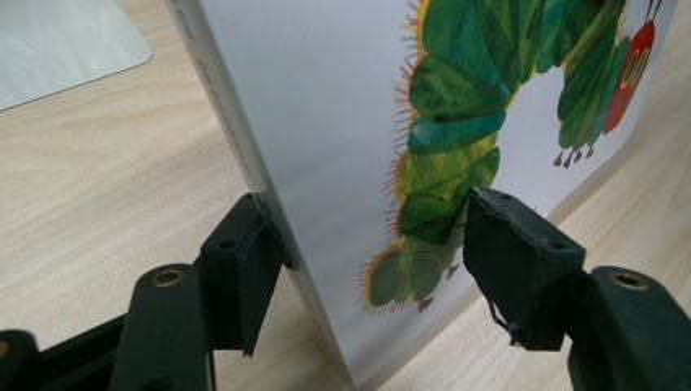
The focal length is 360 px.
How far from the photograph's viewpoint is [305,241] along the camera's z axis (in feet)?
0.220

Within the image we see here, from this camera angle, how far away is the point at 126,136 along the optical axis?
152 mm

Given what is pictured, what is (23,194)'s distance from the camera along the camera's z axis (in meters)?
0.132

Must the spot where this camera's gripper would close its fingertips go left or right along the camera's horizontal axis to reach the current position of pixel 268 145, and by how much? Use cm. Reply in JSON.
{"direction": "left", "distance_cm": 2.2}

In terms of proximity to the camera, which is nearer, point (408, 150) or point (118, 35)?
point (408, 150)

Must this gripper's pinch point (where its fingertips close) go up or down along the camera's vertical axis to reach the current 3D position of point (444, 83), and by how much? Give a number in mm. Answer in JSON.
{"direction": "up", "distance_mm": 30}

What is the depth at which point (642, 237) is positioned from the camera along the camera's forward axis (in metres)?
0.170

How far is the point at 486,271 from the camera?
8.6 cm

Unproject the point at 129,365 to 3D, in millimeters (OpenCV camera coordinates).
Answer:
(-29, 23, 47)

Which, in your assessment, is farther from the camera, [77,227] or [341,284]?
[77,227]

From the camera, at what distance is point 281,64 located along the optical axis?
51 millimetres

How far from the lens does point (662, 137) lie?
21.0 cm

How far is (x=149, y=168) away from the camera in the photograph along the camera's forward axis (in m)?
0.146

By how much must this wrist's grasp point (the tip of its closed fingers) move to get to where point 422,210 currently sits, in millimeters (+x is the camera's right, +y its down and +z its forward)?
(9, -4, -28)

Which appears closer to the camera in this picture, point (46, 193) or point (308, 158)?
point (308, 158)

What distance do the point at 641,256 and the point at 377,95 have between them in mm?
172

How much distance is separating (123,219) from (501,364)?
152mm

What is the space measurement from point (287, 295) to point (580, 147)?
0.136 m

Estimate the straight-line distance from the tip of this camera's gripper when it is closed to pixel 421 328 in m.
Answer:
0.047

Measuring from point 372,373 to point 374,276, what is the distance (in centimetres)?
4.2

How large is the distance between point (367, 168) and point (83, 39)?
18.6cm

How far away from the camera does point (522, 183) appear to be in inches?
4.54

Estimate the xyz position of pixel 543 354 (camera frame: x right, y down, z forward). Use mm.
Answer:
(75, 60, 133)

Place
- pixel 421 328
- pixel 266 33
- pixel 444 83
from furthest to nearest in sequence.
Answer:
1. pixel 421 328
2. pixel 444 83
3. pixel 266 33

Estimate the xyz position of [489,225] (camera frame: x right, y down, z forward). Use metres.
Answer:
(0.034, 0.007, 0.084)

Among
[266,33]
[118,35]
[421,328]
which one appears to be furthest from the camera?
[118,35]
